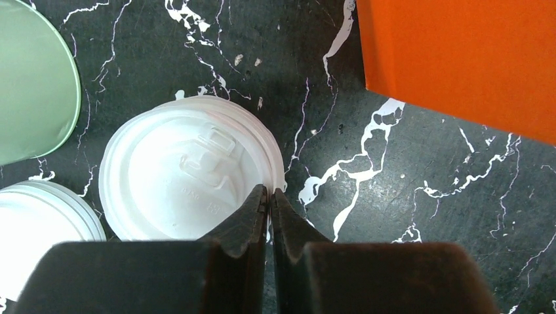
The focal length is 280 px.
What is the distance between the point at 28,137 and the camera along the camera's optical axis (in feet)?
0.535

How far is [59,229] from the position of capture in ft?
0.599

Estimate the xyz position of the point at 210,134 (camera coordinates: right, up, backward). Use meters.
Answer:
(-0.032, 0.013, -0.143)

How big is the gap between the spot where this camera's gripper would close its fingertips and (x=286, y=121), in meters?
0.049

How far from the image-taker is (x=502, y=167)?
6.55 inches

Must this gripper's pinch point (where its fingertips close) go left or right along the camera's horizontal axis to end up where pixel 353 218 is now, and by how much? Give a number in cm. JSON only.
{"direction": "right", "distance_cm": 5.5}

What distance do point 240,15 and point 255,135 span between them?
7.1 centimetres

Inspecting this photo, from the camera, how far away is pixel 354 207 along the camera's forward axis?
0.600 feet

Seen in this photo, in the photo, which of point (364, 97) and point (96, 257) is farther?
point (364, 97)

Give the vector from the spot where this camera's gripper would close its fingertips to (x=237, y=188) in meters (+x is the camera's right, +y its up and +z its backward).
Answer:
(-0.016, 0.002, -0.002)

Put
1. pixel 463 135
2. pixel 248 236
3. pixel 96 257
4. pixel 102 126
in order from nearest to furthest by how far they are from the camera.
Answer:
pixel 96 257
pixel 248 236
pixel 463 135
pixel 102 126

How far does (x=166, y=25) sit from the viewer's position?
167 millimetres

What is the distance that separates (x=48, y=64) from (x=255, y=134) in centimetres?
12.8

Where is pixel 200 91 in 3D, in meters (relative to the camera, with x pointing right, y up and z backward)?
(-0.045, 0.042, -0.175)

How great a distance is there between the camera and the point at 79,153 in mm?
195

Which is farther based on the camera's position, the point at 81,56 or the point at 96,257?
the point at 81,56

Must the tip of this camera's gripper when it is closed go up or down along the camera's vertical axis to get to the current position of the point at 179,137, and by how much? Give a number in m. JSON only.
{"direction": "up", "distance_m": 0.029}

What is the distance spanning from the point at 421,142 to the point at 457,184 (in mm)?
36

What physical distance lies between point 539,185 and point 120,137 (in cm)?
23.8

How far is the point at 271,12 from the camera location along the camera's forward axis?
160mm

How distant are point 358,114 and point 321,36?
5.0 cm

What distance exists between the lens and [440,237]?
0.181 m

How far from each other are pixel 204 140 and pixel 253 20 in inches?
3.00

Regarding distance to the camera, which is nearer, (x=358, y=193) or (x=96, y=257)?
(x=96, y=257)

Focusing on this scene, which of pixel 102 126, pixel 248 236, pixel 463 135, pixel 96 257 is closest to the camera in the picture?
pixel 96 257

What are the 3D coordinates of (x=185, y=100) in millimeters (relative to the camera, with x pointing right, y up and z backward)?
(-51, 35, -165)

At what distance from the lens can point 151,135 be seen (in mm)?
146
